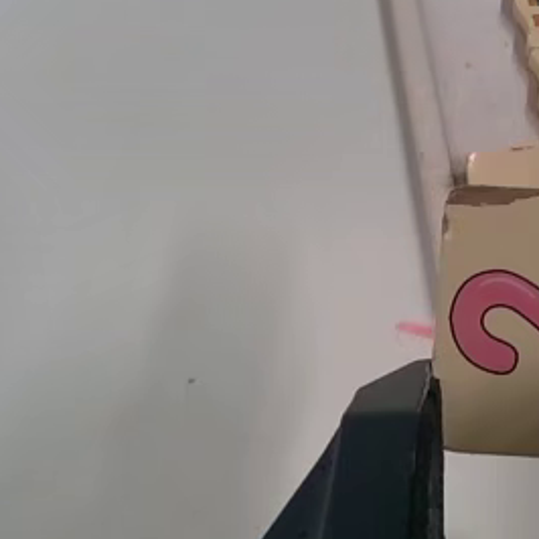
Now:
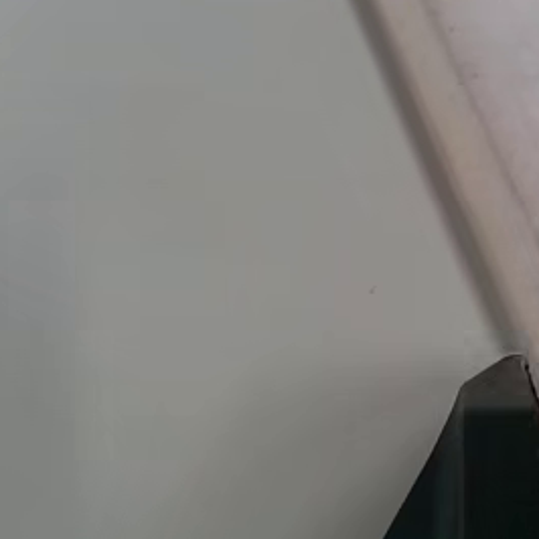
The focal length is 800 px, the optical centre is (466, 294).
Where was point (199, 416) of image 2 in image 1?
[241, 73]
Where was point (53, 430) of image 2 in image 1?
[171, 65]
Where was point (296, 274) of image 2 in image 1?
[302, 24]
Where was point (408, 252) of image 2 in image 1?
[360, 25]
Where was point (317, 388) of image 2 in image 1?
[300, 73]
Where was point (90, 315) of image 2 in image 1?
[198, 21]
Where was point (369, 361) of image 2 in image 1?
[328, 67]
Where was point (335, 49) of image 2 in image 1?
out of view
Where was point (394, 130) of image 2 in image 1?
out of view
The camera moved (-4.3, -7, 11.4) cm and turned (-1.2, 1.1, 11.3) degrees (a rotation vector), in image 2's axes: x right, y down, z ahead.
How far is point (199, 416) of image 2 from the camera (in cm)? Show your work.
Match in image 1: (241, 73)
Lens distortion: small
Without the rotation = (241, 73) rotated by (1.2, -1.1, -11.3) degrees = (182, 104)
Disparity in y = 104 − 416 = -312 px
Pixels from centre = 104 − 294 = -190 px
Depth = (focal length × move down − pixels from centre × move ahead) / disparity = (800 × (-7) − (-190) × 11.4) / (-312) = (-5600 − (-2166)) / (-312) = -3434 / (-312) = 11.0 cm
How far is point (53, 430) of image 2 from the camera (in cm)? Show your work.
Match in image 1: (171, 65)
Lens distortion: small
Without the rotation = (171, 65) rotated by (1.2, -1.1, -11.3) degrees = (110, 110)
Disparity in y = 110 − 430 = -320 px
Pixels from centre = 110 − 294 = -184 px
Depth = (focal length × move down − pixels from centre × move ahead) / disparity = (800 × (-7) − (-184) × 11.4) / (-320) = (-5600 − (-2097.6)) / (-320) = -3502.4 / (-320) = 10.9 cm
